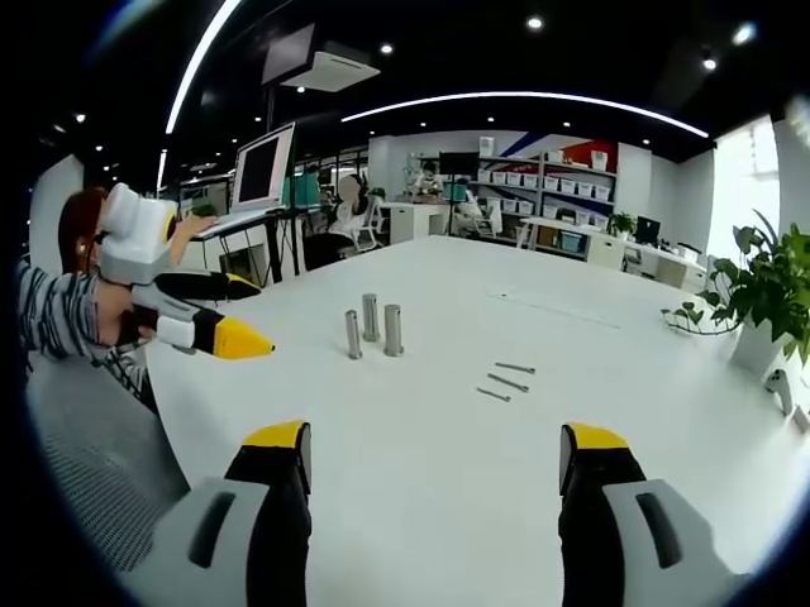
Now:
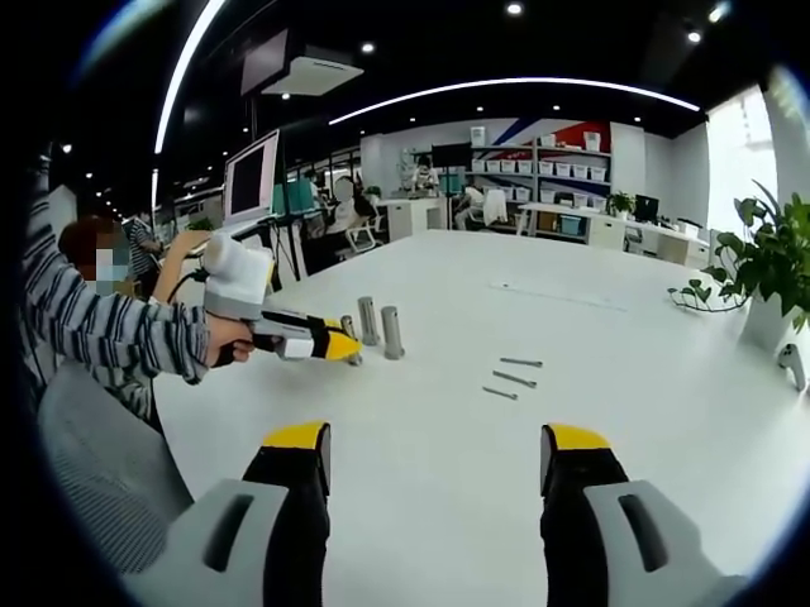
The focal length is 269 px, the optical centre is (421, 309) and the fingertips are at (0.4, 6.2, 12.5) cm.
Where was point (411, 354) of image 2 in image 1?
[410, 352]
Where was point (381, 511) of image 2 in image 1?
[374, 503]
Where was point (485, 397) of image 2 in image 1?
[479, 398]
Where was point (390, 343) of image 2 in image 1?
[390, 340]
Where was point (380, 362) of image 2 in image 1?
[379, 358]
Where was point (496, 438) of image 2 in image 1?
[489, 436]
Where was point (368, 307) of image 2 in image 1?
[372, 304]
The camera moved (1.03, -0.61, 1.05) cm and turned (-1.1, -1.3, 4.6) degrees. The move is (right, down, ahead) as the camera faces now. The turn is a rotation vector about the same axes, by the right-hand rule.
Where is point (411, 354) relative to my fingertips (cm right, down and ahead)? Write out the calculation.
Match in image 1: (410, 352)
Lens distortion: small
Corrected for the turn = (410, 352) rotated by (1.1, 1.3, -4.6) degrees = (419, 347)
Shift in x = 419 − 411 = 8 px, too small to triangulate
Depth ≈ 33.3 cm
Right of the camera = (x − centre x) × depth ÷ focal length = (411 − 421) × 33.3 ÷ 269 = -1.2 cm
Down from the camera = (y − centre y) × depth ÷ focal length = (354 − 309) × 33.3 ÷ 269 = 5.6 cm
Offset = (right, down, depth) − fingertips = (-1.2, 5.6, 33.3) − (0.4, 6.2, 12.5) = (-1.6, -0.6, 20.8) cm
Would closing now pinch that exact spot? no
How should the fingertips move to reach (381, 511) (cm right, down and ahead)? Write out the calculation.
Match in image 1: (374, 503)
Lens distortion: too large to triangulate
Depth ≈ 15.1 cm
Right of the camera ≈ -2.9 cm
Down from the camera ≈ 14.6 cm
Offset = (right, down, depth) − fingertips = (-2.9, 14.6, 15.1) − (0.4, 6.2, 12.5) = (-3.3, 8.4, 2.6) cm
Would closing now pinch that exact spot? no
